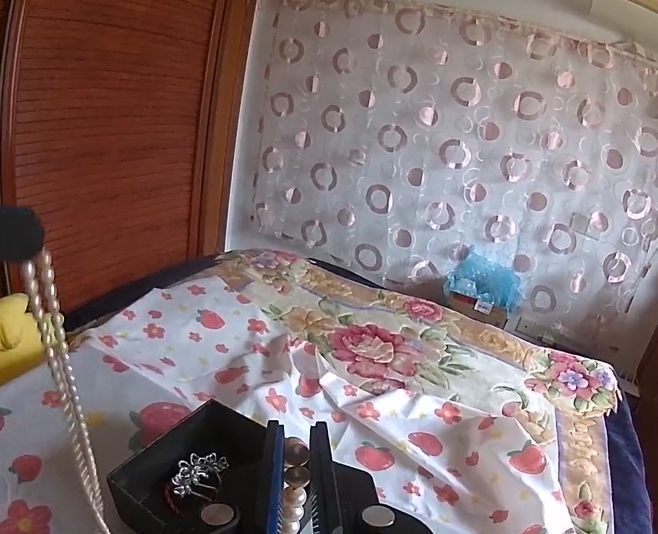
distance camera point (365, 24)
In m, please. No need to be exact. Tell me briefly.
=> 1.9 m.
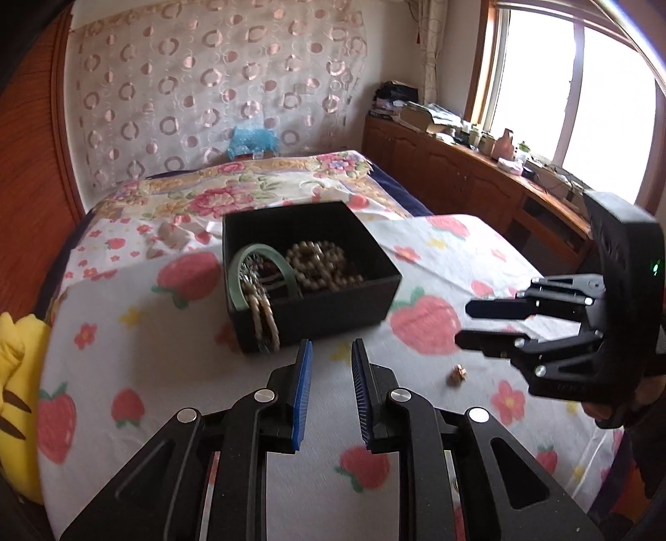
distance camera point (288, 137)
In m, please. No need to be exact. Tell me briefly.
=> 1.8 m.
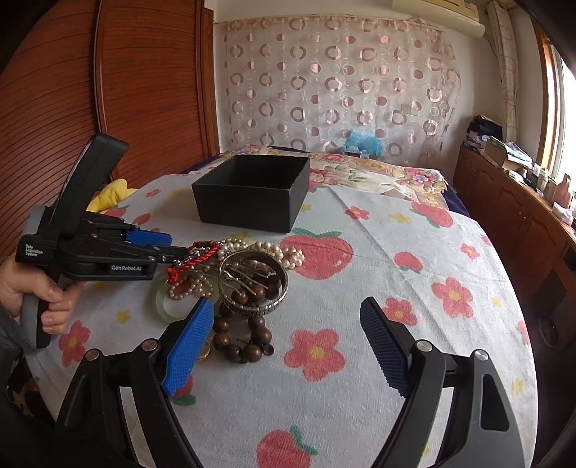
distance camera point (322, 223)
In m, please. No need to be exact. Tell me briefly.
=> 0.3 m.
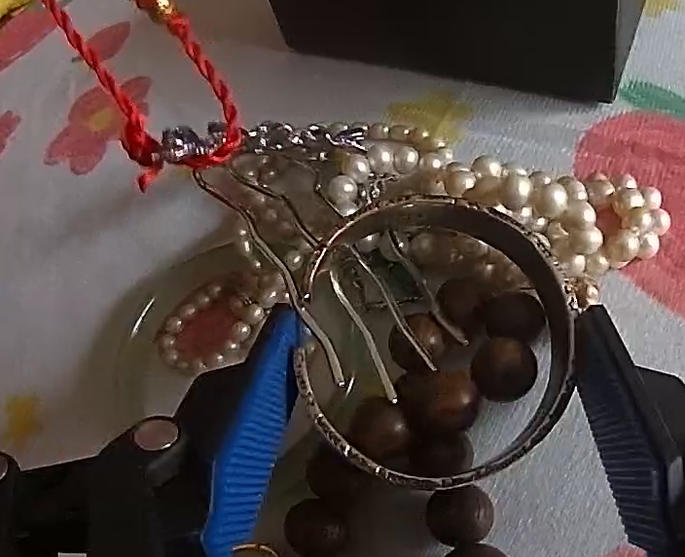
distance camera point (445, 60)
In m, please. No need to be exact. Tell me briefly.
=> 0.2 m.
